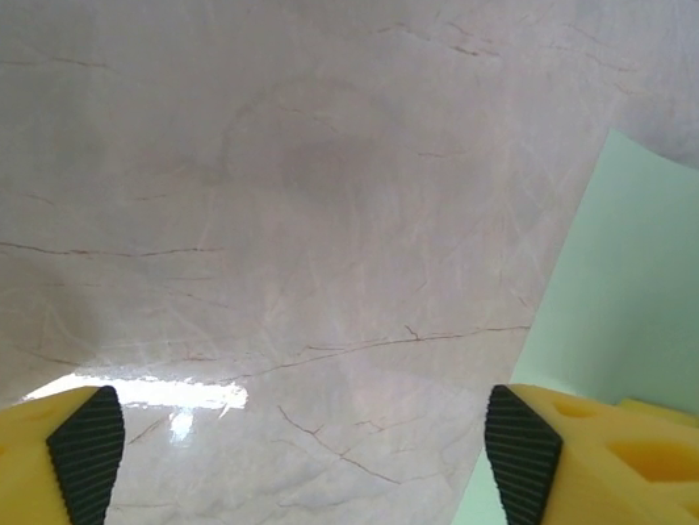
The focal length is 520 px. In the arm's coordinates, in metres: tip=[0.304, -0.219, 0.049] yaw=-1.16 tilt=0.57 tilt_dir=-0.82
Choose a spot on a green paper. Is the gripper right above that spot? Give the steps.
Green paper: pixel (631, 313)
Going straight down, the gripper lands at: (230, 337)
Gap right in the picture ~ 0.174 m
Gap up in the picture ~ -0.037 m (measured parallel to the ground, though from here the point appears above the landing spot)
Picture right, in the arm's axes = (cos(yaw), sin(yaw)) = (cos(-1.16), sin(-1.16)) = (0.399, -0.917)
Picture up, in the arm's axes = (-sin(yaw), cos(yaw)) = (0.917, 0.399)
Move = gap right * picture right + gap up * picture up = 0.174 * (0.399, -0.917) + (-0.037) * (0.917, 0.399) = (0.035, -0.174) m
New position = tip + move = (0.304, -0.219) + (0.035, -0.174) = (0.339, -0.393) m
Distance to move = sqrt(0.035**2 + (-0.174)**2) = 0.177 m
Lined up (within 0.02 m)? 0.177 >= 0.02, so no
